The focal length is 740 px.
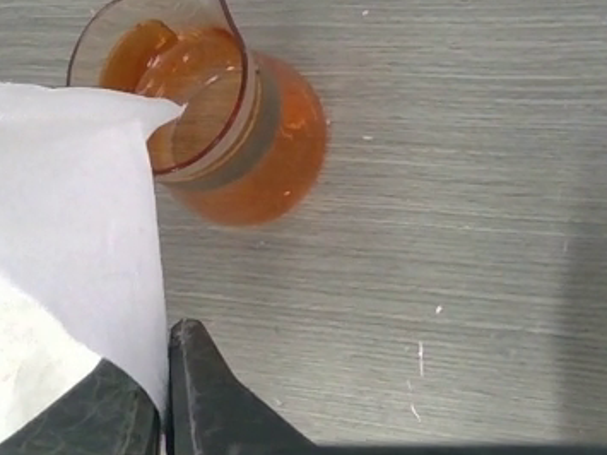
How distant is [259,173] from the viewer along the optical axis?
0.327 m

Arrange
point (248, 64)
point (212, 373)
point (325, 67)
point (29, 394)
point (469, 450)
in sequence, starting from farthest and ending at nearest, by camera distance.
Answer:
point (325, 67), point (248, 64), point (29, 394), point (212, 373), point (469, 450)

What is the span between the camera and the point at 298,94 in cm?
35.5

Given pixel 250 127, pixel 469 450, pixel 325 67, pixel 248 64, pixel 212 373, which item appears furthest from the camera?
pixel 325 67

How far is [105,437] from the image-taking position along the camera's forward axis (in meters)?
0.083

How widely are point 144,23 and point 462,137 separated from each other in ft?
0.543

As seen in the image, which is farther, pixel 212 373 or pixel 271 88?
pixel 271 88

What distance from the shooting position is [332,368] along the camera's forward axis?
1.235ft

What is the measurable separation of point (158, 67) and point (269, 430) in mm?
269

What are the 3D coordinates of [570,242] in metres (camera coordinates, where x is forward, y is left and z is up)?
(0.363, -0.120, -0.007)

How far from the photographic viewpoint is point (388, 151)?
0.381 metres

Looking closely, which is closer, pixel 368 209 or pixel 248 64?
pixel 248 64

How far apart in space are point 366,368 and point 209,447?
0.299 meters

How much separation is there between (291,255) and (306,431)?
0.089m

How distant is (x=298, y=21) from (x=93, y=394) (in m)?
0.326

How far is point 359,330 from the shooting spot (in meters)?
0.376

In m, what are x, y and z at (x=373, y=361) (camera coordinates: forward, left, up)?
(0.374, -0.033, -0.066)

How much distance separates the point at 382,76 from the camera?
38.5 centimetres

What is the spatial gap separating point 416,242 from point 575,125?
8.9 cm

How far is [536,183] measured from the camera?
368 millimetres

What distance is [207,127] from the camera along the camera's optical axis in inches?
15.52

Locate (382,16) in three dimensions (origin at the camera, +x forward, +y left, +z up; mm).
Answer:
(387, -38, 106)

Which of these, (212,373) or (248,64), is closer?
(212,373)
